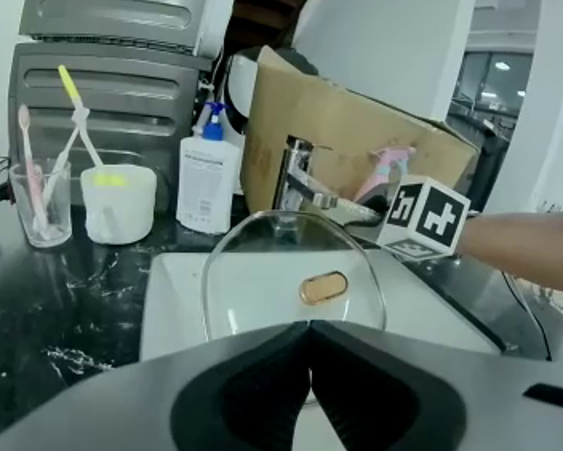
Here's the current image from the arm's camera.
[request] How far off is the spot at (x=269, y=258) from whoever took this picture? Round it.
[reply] 40 centimetres
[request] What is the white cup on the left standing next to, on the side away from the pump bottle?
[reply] It is next to a clear glass holding a pink toothbrush.
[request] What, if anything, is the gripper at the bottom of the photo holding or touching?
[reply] Apparently a clear, round glass-like object
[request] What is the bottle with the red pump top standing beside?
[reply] The bottle's pump top is blue, not red; it stands beside the cardboard box.
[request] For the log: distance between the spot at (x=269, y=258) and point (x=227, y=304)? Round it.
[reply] 10 centimetres
